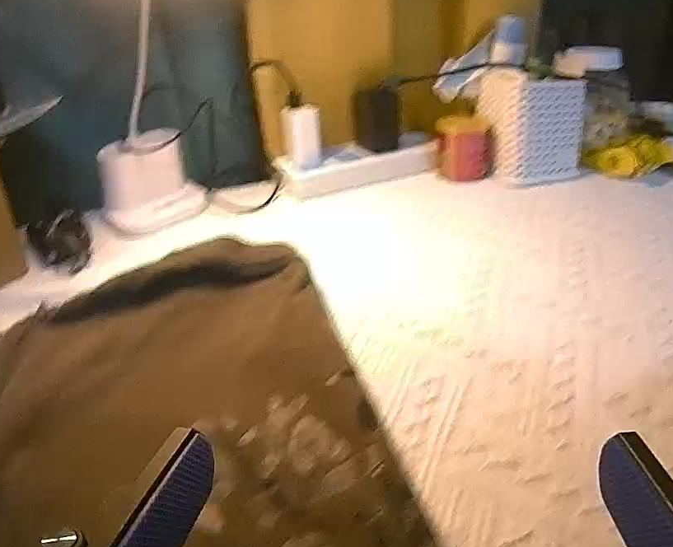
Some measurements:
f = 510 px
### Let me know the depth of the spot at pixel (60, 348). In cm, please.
27.9 centimetres.

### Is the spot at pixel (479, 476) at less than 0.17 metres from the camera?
No.

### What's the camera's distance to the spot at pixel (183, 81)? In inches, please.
19.1 inches.

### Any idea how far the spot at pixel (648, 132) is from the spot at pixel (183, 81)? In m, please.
0.528 metres.

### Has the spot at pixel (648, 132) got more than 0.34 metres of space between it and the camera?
Yes.

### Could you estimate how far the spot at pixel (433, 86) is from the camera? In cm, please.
54.6 centimetres.

